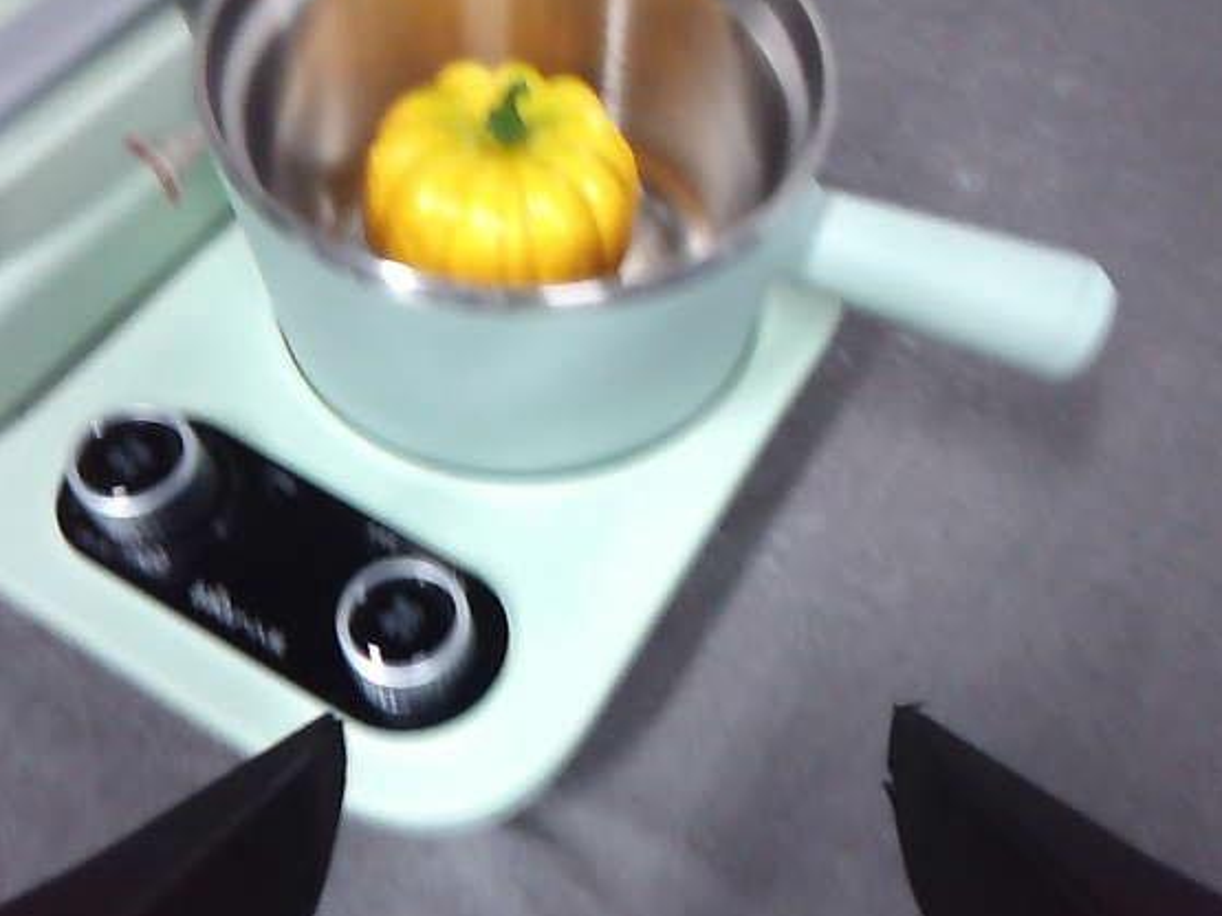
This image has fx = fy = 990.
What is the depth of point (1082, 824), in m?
0.09
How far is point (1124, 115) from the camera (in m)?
0.46
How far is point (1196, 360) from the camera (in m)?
0.40
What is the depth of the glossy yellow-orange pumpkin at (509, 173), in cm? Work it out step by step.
True size ~ 7.9 cm
Endpoints: (364, 173), (639, 173)
Size in pixels = 639 - 364 = 275 px
Depth = focal length * true size / size in pixels = 990 * 7.9 / 275 = 28.4 cm
